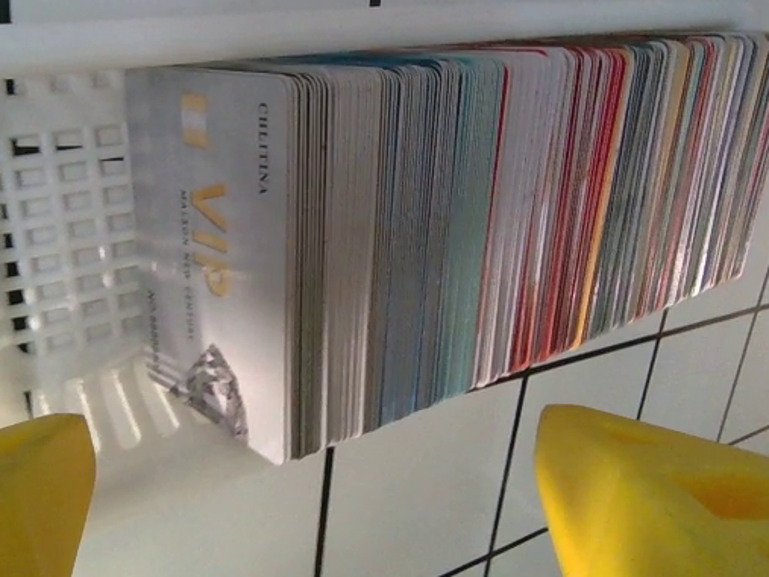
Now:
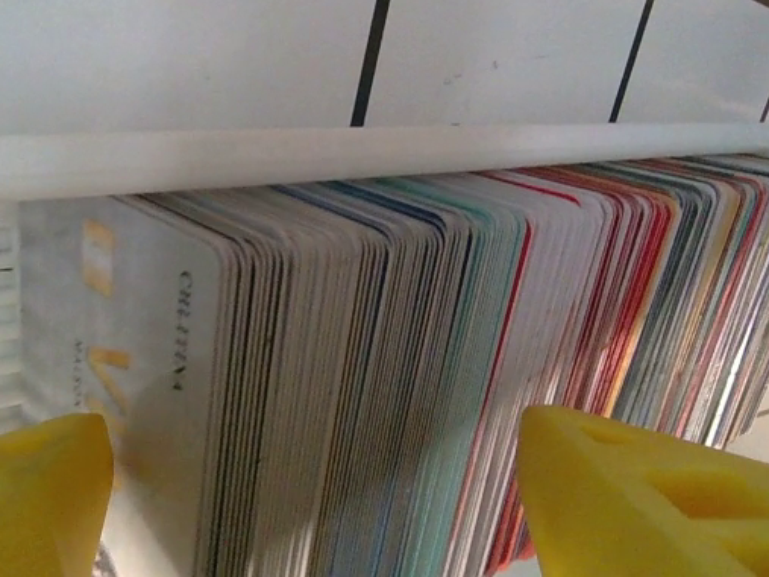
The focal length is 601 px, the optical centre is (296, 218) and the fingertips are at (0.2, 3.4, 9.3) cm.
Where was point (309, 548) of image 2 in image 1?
[367, 314]
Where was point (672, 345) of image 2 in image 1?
[648, 179]
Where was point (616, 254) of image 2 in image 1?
[583, 96]
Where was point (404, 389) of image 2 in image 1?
[425, 190]
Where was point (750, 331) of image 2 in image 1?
[722, 174]
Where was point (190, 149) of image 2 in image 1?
[254, 27]
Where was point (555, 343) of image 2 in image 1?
[542, 169]
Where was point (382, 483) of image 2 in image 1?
[418, 267]
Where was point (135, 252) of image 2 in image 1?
[223, 103]
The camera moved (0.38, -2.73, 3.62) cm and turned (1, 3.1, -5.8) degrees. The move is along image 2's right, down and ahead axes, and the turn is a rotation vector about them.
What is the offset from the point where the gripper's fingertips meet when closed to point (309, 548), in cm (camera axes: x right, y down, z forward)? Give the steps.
Same point in image 1: (367, 314)
Lens distortion: small
Without the rotation = (367, 314) rotated by (-1, -3.1, 5.8) degrees = (324, 329)
Disparity in y = 329 - 548 = -219 px
Pixels from centre = 329 - 218 = 111 px
Depth = (focal length * move down - pixels from centre * move ahead) / disparity = (601 * (-2.73) - 111 * 3.62) / (-219) = (-1640.73 - 401.82) / (-219) = -2042.55 / (-219) = 9.3 cm
Right of the camera = (x - centre x) * depth / focal length = (309 - 296) * 9.3 / 601 = 0.2 cm
Down from the camera = (y - centre y) * depth / focal length = (548 - 218) * 9.3 / 601 = 5.1 cm
From the fingertips = (right, down, depth) - fingertips = (0.2, 5.1, 9.3) - (0.2, 3.4, 9.3) = (0.0, 1.7, 0.0) cm
Is that point where the fingertips would close? maybe
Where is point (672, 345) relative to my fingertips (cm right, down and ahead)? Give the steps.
Same point in image 1: (648, 179)
Lens distortion: small
Without the rotation = (648, 179) rotated by (-1, -3.1, 5.8) degrees = (607, 224)
Disparity in y = 224 - 345 = -121 px
Pixels from centre = 224 - 218 = 6 px
Depth = (focal length * move down - pixels from centre * move ahead) / disparity = (601 * (-2.73) - 6 * 3.62) / (-121) = (-1640.73 - 21.72) / (-121) = -1662.45 / (-121) = 13.7 cm
Right of the camera = (x - centre x) * depth / focal length = (672 - 296) * 13.7 / 601 = 8.6 cm
Down from the camera = (y - centre y) * depth / focal length = (345 - 218) * 13.7 / 601 = 2.9 cm
From the fingertips = (right, down, depth) - fingertips = (8.6, 2.9, 13.7) - (0.2, 3.4, 9.3) = (8.4, -0.5, 4.4) cm
Is that point where the fingertips would close? no
